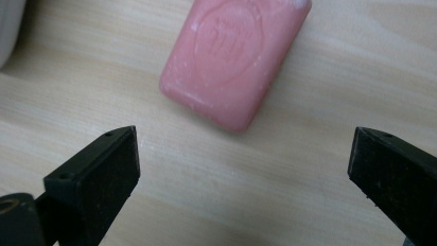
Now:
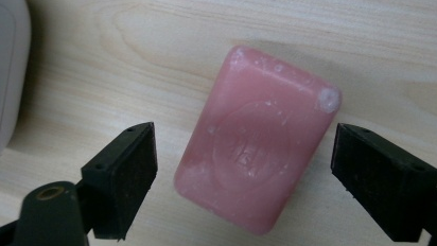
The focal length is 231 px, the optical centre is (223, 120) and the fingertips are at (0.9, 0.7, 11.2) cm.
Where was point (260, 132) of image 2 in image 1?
[237, 26]
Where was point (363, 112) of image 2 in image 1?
[331, 31]
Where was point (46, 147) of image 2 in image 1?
[41, 73]
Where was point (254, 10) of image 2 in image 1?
out of view
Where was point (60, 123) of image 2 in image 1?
[57, 49]
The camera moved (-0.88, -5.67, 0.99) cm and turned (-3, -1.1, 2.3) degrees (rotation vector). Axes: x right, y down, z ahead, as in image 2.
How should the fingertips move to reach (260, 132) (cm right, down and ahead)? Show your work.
Same point in image 1: (237, 26)
Lens distortion: small
Without the rotation = (237, 26) rotated by (3, 1.1, -2.3) degrees = (238, 11)
Disparity in y = 11 − 132 = -121 px
Pixels from centre = 11 − 120 = -109 px
Depth = (focal length × move down − pixels from centre × move ahead) ÷ disparity = (231 × (-5.67) − (-109) × 0.99) ÷ (-121) = (-1309.77 − (-107.91)) ÷ (-121) = -1201.86 ÷ (-121) = 9.9 cm
Right of the camera = (x − centre x) × depth ÷ focal length = (260 − 223) × 9.9 ÷ 231 = 1.6 cm
Down from the camera = (y − centre y) × depth ÷ focal length = (132 − 120) × 9.9 ÷ 231 = 0.5 cm
Offset = (right, down, depth) − fingertips = (1.6, 0.5, 9.9) − (0.9, 0.7, 11.2) = (0.7, -0.2, -1.3) cm
Between the fingers? yes
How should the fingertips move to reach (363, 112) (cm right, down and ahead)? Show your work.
Same point in image 1: (331, 31)
Lens distortion: small
Without the rotation = (331, 31) rotated by (3, 1.1, -2.3) degrees = (335, 11)
Disparity in y = 11 − 112 = -101 px
Pixels from centre = 11 − 120 = -109 px
Depth = (focal length × move down − pixels from centre × move ahead) ÷ disparity = (231 × (-5.67) − (-109) × 0.99) ÷ (-101) = (-1309.77 − (-107.91)) ÷ (-101) = -1201.86 ÷ (-101) = 11.9 cm
Right of the camera = (x − centre x) × depth ÷ focal length = (363 − 223) × 11.9 ÷ 231 = 7.2 cm
Down from the camera = (y − centre y) × depth ÷ focal length = (112 − 120) × 11.9 ÷ 231 = -0.4 cm
Offset = (right, down, depth) − fingertips = (7.2, -0.4, 11.9) − (0.9, 0.7, 11.2) = (6.3, -1.1, 0.7) cm
Between the fingers? no
